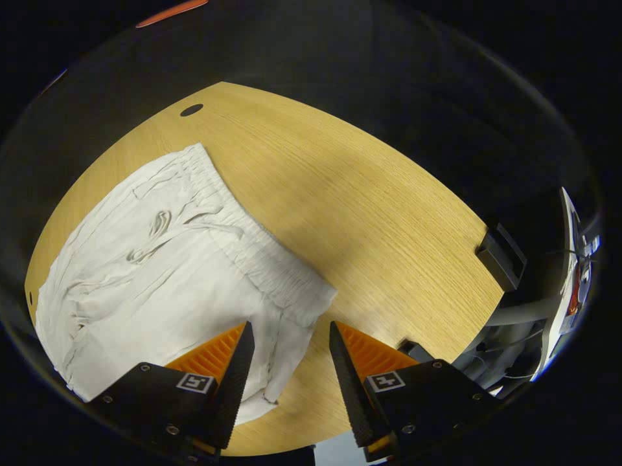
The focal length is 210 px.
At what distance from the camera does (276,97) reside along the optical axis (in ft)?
1.14

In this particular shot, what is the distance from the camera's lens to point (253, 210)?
0.21m

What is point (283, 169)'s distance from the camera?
0.24m

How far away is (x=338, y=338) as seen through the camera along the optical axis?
0.393 ft

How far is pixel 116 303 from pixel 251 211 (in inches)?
7.78

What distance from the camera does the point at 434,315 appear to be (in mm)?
163

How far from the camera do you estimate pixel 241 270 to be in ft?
0.54

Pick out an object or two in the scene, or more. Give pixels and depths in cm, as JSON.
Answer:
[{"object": "stretchy waist", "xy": [260, 259], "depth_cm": 17.0}]

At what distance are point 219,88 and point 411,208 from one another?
0.58 m

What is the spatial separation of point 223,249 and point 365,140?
0.26 m

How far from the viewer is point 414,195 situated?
0.23 metres

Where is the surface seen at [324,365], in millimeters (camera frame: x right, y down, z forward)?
(16, 126, 142)

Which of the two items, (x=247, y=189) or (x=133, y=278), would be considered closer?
(x=133, y=278)

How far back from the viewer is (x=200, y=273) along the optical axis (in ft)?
0.53

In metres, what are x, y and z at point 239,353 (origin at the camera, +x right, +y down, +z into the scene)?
(-0.041, 0.082, 0.099)

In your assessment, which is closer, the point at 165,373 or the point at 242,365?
the point at 165,373

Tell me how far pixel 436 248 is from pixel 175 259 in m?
0.27

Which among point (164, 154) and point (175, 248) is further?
point (164, 154)
